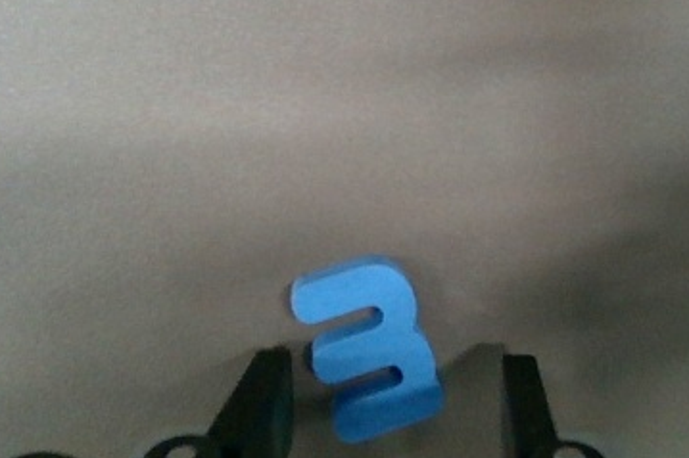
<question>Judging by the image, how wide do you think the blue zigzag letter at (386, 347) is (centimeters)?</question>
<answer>approximately 2.3 cm</answer>
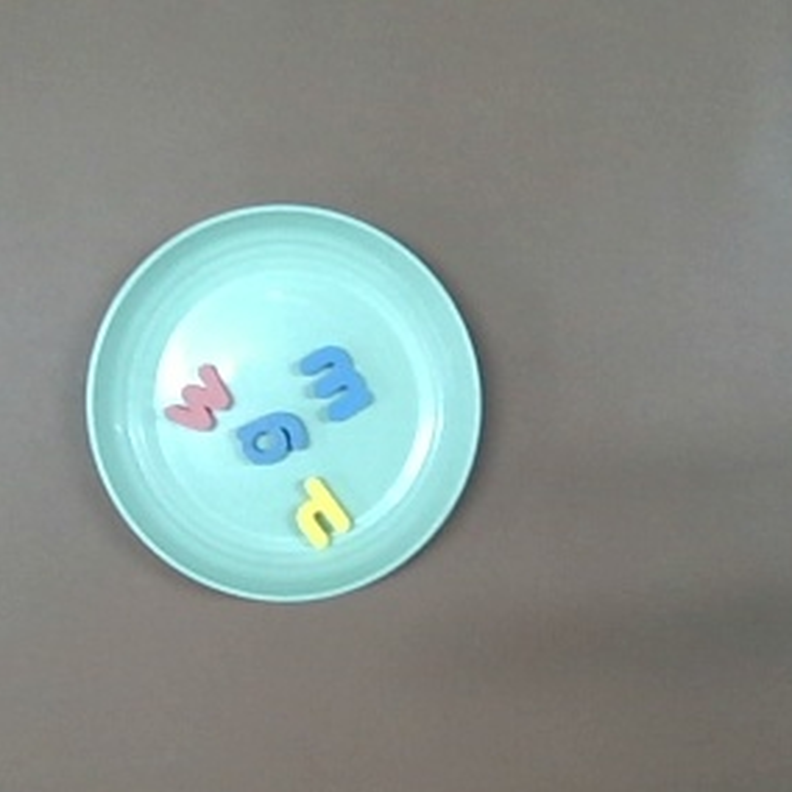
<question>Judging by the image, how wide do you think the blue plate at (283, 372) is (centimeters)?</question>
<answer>approximately 19.9 cm</answer>
